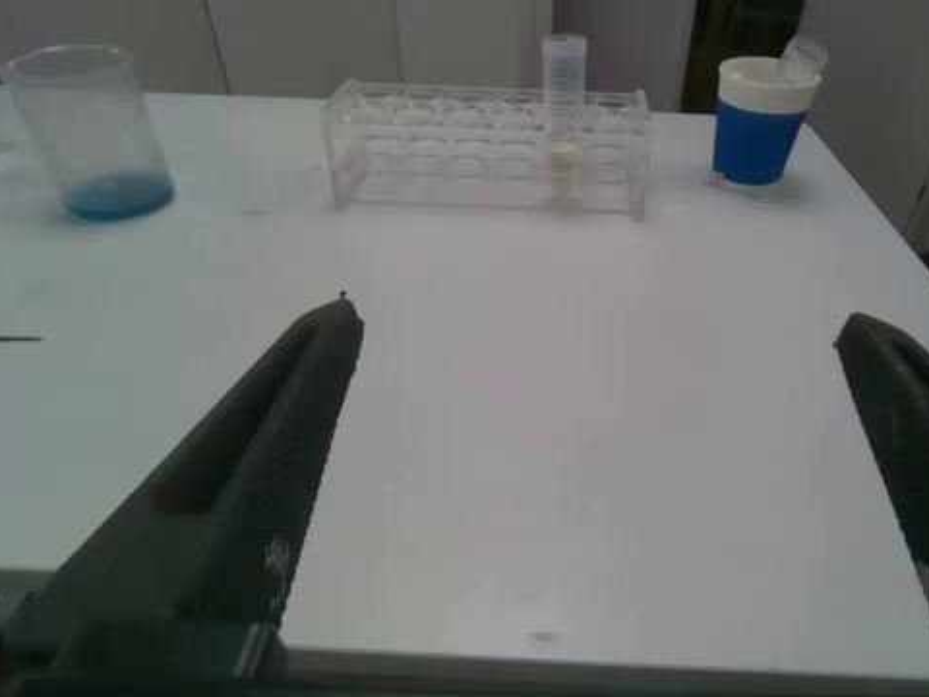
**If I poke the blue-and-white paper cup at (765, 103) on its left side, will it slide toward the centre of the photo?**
no

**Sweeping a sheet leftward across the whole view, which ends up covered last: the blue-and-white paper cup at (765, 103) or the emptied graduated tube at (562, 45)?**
the emptied graduated tube

